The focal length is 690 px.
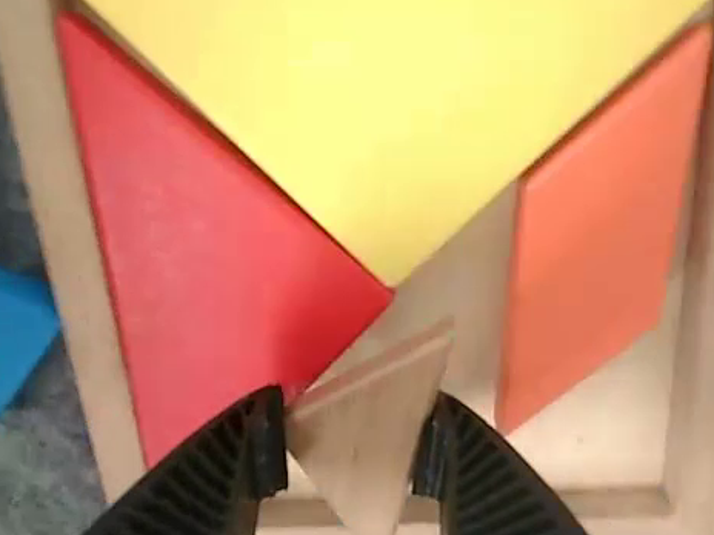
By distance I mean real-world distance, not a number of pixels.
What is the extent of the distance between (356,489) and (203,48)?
0.265ft

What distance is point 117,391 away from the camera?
137 millimetres

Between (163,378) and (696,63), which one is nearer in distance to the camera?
(696,63)

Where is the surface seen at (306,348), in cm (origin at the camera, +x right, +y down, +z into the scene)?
(-1.0, 1.6, 13.3)

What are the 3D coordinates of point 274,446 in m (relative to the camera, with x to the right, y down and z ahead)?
(-0.014, 0.030, 0.113)

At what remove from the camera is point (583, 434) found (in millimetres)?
140

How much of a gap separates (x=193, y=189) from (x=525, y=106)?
59 mm

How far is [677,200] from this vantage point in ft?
0.400

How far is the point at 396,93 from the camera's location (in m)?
0.119

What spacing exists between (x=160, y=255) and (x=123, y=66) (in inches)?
1.29

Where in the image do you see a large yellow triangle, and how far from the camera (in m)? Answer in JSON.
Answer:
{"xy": [391, 105], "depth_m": 0.120}

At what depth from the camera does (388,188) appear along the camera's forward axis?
0.124m

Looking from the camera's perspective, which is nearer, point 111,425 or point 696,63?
point 696,63

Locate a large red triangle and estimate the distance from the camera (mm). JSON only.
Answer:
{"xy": [193, 275], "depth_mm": 130}

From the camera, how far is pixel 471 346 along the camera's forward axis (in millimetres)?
134

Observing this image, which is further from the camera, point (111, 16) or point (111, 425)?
point (111, 425)

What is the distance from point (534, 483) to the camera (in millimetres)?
101

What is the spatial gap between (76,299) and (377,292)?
5.6cm

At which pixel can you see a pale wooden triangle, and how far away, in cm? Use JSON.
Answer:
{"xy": [370, 391], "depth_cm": 12.3}

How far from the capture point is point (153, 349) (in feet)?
0.442
